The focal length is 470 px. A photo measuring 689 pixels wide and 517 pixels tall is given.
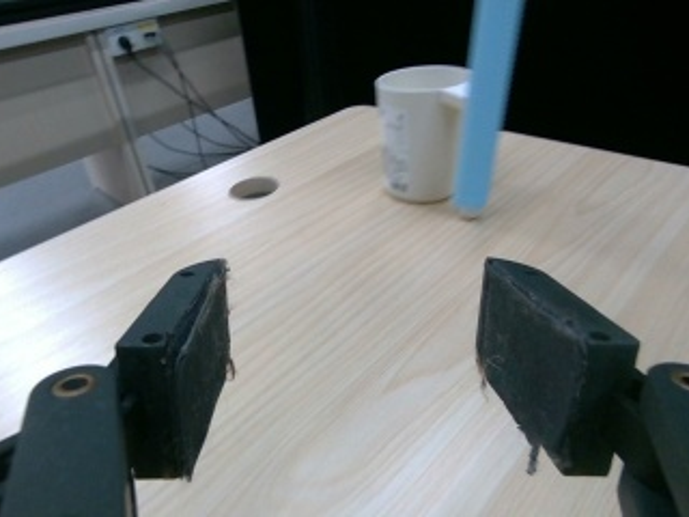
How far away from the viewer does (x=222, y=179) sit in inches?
18.62

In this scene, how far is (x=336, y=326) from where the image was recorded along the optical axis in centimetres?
28.6

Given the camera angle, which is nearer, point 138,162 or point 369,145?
point 369,145

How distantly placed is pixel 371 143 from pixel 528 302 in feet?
1.509

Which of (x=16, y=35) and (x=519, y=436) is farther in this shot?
(x=16, y=35)

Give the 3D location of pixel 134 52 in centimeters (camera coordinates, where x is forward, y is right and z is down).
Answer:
(133.7, -62.1, -60.9)

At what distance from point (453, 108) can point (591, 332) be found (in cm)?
30.3

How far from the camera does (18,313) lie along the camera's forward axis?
0.312 metres

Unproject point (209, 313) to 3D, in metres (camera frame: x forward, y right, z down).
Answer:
(0.086, -0.025, 0.010)

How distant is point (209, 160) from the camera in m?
1.961

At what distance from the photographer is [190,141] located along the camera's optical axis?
76.98 inches

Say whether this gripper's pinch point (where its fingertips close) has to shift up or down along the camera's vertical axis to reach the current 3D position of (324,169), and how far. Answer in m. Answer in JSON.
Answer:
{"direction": "up", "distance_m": 0.098}

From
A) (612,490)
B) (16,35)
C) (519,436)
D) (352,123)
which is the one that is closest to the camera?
(612,490)

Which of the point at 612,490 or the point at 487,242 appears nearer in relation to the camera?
the point at 612,490

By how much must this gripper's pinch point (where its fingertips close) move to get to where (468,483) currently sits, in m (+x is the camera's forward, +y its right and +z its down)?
(0.089, 0.049, 0.090)

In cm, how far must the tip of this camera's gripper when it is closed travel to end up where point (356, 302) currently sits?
19.1

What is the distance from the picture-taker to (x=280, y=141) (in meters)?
0.547

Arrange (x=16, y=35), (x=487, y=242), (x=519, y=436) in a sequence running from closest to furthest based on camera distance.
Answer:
(x=519, y=436) < (x=487, y=242) < (x=16, y=35)

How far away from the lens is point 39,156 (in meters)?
1.265

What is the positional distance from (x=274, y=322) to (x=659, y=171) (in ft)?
1.209

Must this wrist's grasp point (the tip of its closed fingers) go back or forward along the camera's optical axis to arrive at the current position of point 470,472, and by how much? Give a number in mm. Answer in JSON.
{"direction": "forward", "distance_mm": 93}

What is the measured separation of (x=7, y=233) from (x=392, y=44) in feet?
4.961

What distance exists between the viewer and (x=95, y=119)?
1.349m

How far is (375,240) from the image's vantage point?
0.363 m

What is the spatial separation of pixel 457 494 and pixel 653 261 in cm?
22.3

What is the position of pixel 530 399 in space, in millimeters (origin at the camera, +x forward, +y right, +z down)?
(84, 33, 25)

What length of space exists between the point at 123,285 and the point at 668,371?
33.6 cm
